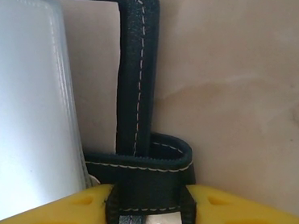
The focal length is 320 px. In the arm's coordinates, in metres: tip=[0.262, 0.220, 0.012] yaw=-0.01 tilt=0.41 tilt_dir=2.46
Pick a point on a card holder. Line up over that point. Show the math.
Card holder: pixel (138, 44)
Going straight down, the gripper lands at: (152, 199)
Offset right in the picture ~ -0.004 m
Offset up in the picture ~ 0.045 m
Picture right, in the arm's axes = (cos(yaw), sin(yaw)) = (cos(-0.01), sin(-0.01)) = (1.000, -0.010)
Picture up, in the arm's axes = (-sin(yaw), cos(yaw)) = (0.010, 1.000)
Move = offset right * picture right + offset up * picture up = -0.004 * (1.000, -0.010) + 0.045 * (0.010, 1.000) = (-0.004, 0.045) m
New position = tip + move = (0.262, 0.220) + (-0.004, 0.045) = (0.258, 0.265) m
Distance to move = sqrt((-0.004)**2 + 0.045**2) = 0.045 m
Lined up to begin with (within 0.02 m)? 0.045 >= 0.02, so no
